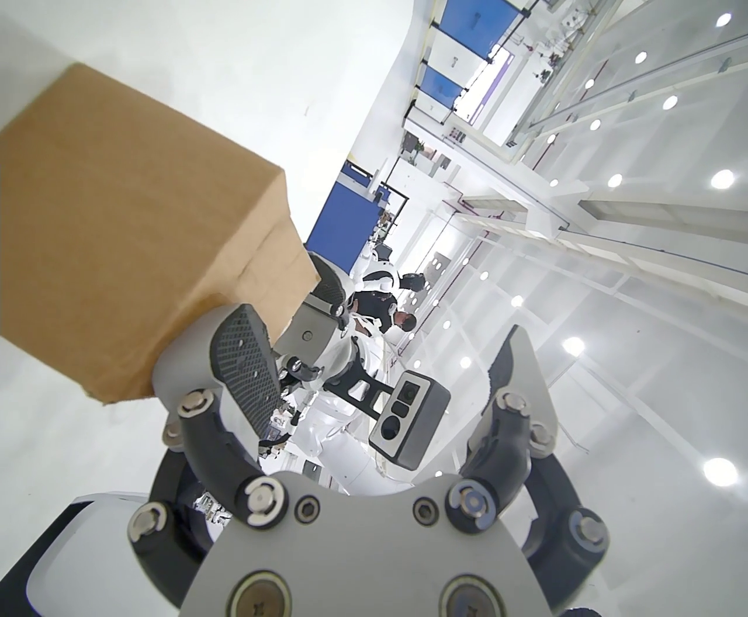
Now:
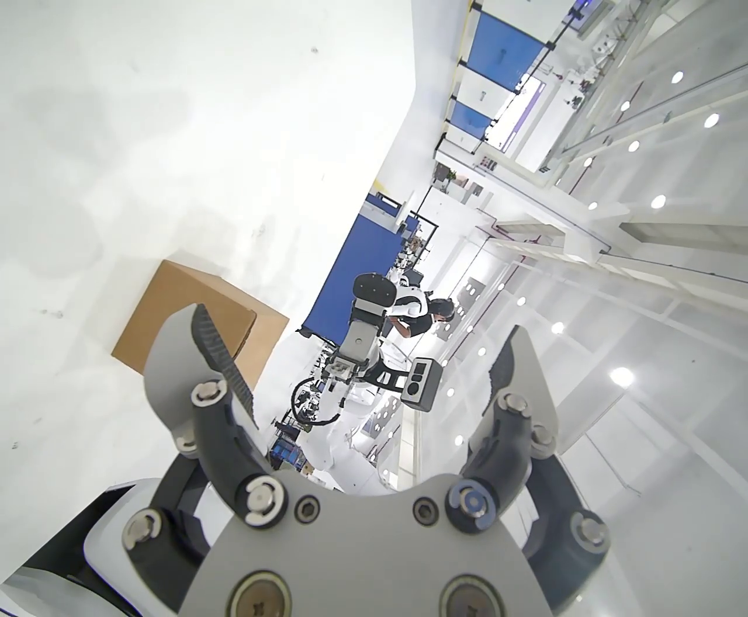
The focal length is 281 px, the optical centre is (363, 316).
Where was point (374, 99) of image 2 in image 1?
[374, 17]
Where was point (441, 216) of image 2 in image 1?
[409, 189]
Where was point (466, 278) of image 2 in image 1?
[432, 252]
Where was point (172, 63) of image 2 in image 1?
out of view
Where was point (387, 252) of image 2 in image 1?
[363, 223]
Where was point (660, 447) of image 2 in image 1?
[606, 409]
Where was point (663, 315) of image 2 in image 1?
[613, 288]
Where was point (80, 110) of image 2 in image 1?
out of view
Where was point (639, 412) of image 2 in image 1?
[588, 378]
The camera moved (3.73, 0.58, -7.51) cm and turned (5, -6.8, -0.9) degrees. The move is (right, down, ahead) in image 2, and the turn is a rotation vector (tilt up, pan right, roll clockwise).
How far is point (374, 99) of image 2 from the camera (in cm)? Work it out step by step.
Match in image 1: (374, 17)
Lens distortion: too large to triangulate
Depth ≈ 38.3 cm
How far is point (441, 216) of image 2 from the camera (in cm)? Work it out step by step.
Match in image 1: (409, 189)
Lens distortion: small
Corrected for the turn = (409, 189) rotated by (-5, 6.8, 0.9) degrees = (444, 216)
Parallax in x = 444 - 441 = 3 px, too small to triangulate
Depth ≈ 793.1 cm
